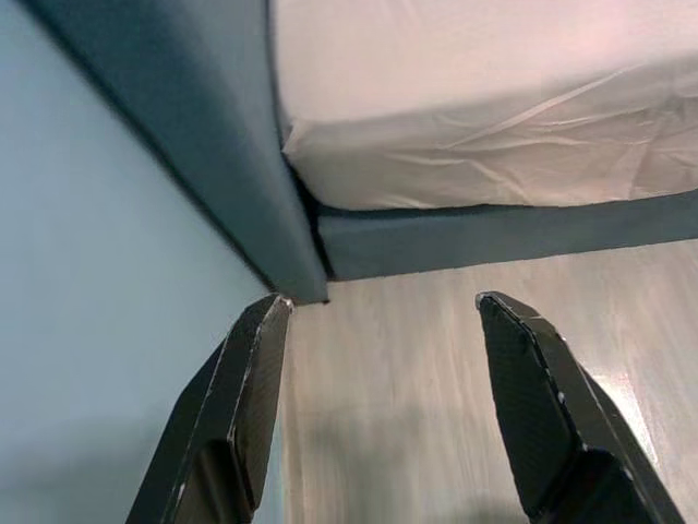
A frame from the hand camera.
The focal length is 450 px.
The camera is separated from the wooden floor at (458, 361) by 73 cm.
Of pixel (565, 480) and pixel (443, 419), the one with the larger depth is pixel (443, 419).
Of the two, pixel (251, 356) and pixel (426, 37), the one nearest the camera is pixel (251, 356).
Along the camera's viewing axis, pixel (359, 432) is 70 cm out.
